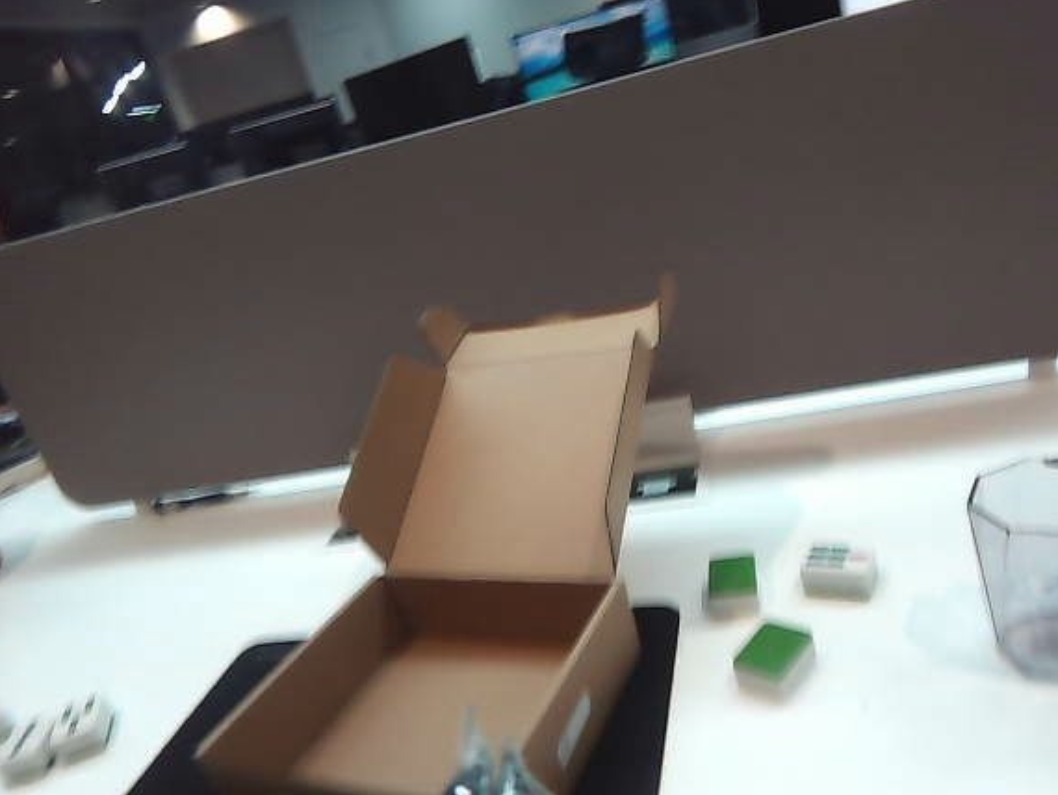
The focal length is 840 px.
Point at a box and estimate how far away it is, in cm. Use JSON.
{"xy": [299, 734], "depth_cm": 55.5}
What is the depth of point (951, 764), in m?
0.43
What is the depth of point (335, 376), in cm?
88.7
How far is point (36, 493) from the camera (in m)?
1.23
